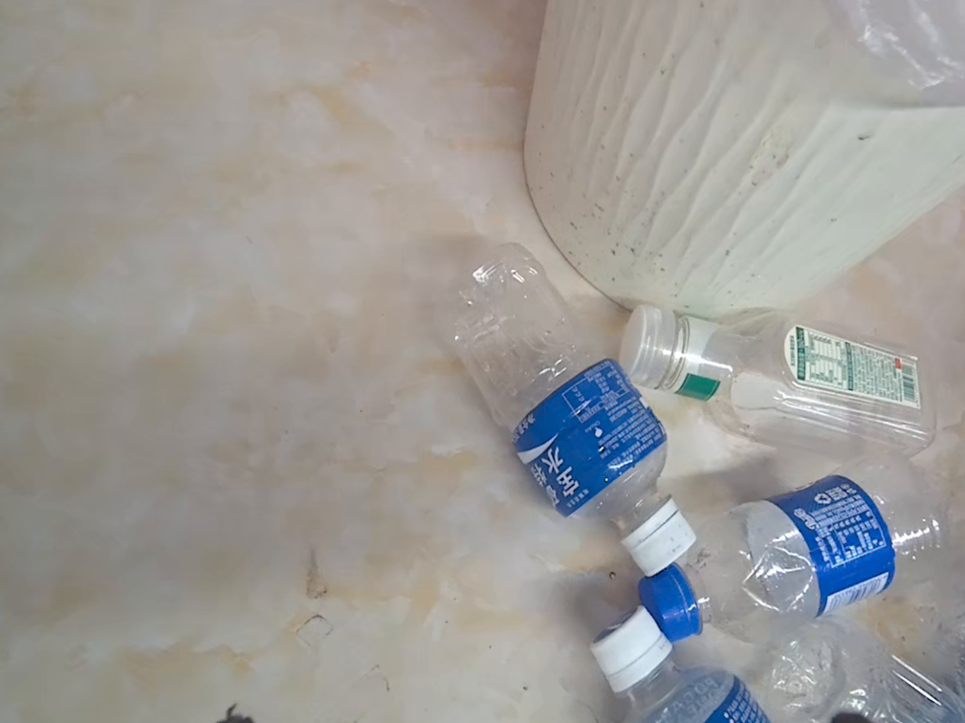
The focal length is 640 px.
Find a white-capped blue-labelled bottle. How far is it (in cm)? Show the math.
Position in the image: (559, 393)
Edges: (516, 452), (625, 376)
Size in pixels = sqrt((625 - 516)**2 + (452 - 376)**2) = 133 px
Actual size ~ 6.0 cm
Depth = focal length * actual size / size in pixels = 640 * 6.0 / 133 = 28.9 cm
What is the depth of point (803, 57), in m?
0.213
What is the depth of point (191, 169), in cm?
35.4
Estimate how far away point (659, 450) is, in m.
0.293
